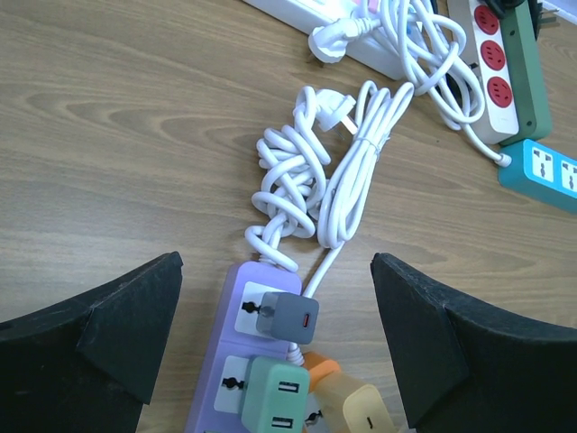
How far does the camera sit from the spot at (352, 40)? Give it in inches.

12.3

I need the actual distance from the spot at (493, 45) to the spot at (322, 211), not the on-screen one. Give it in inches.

12.3

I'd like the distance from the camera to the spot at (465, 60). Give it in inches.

15.6

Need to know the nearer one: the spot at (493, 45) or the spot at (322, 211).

spot at (322, 211)

